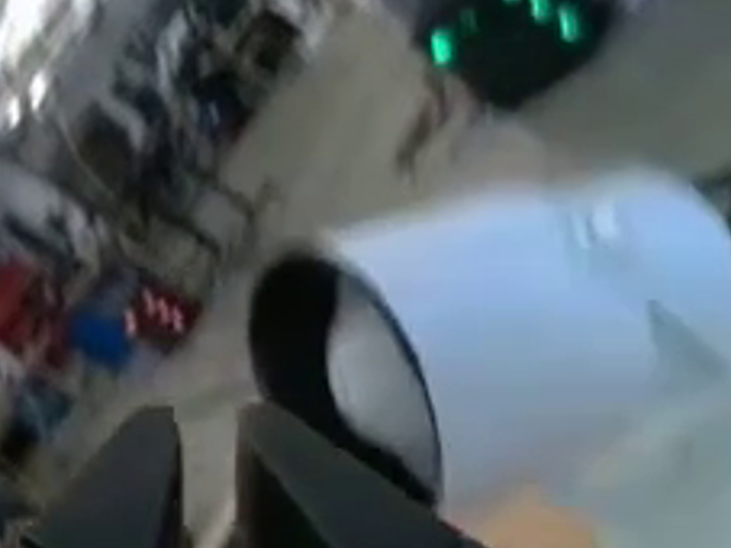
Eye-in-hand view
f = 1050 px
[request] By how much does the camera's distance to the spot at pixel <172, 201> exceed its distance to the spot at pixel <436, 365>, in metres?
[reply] 4.41 m
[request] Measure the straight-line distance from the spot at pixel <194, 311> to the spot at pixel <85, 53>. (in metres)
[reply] 1.28 m
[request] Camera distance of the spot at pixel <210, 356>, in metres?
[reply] 4.79 m
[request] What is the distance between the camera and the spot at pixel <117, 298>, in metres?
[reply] 4.71 m
